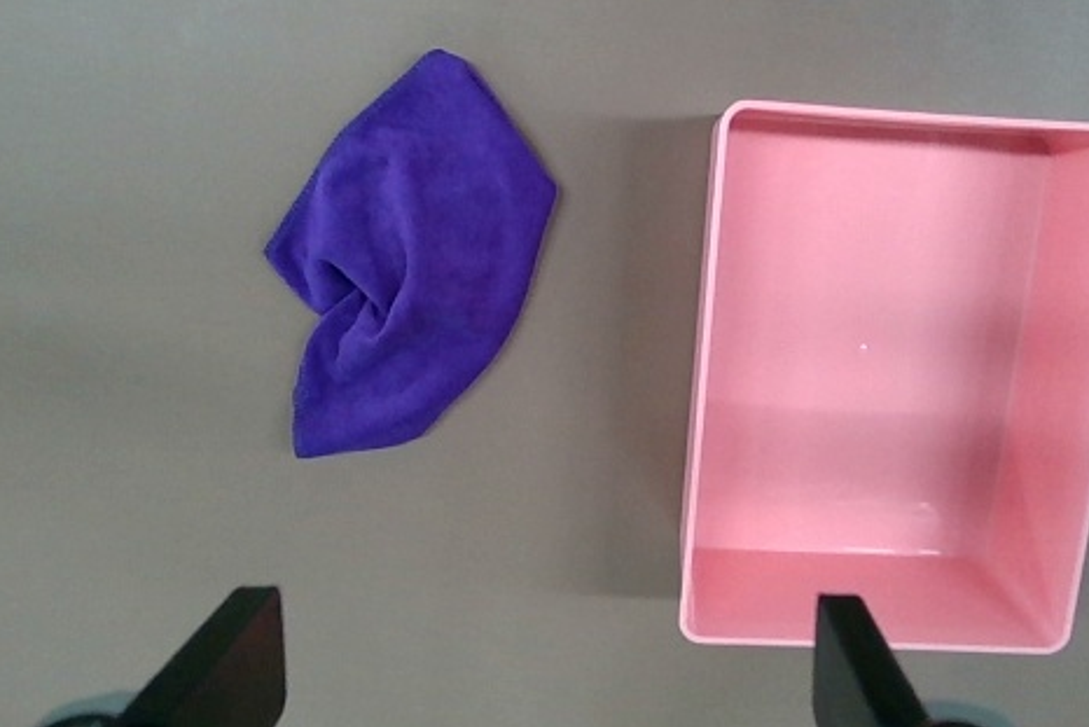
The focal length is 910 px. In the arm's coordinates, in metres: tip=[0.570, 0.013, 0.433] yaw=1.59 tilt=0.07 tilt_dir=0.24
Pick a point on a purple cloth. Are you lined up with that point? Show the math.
Purple cloth: pixel (412, 232)
Going straight down, the gripper lands at: (585, 254)
Error right in the picture ≈ -0.107 m
Error up in the picture ≈ 0.019 m
Picture right, in the arm's axes = (cos(yaw), sin(yaw)) = (cos(1.59), sin(1.59)) = (-0.019, 1.000)
Picture up, in the arm's axes = (-sin(yaw), cos(yaw)) = (-1.000, -0.019)
Move = error right × picture right + error up × picture up = -0.107 × (-0.019, 1.000) + 0.019 × (-1.000, -0.019) = (-0.017, -0.107) m
Target = tip + move = (0.570, 0.013) + (-0.017, -0.107) = (0.553, -0.094) m
Length of the move = √((-0.017)² + (-0.107)²) = 0.108 m
Lined up (within 0.02 m)? 0.108 ≥ 0.02, so no
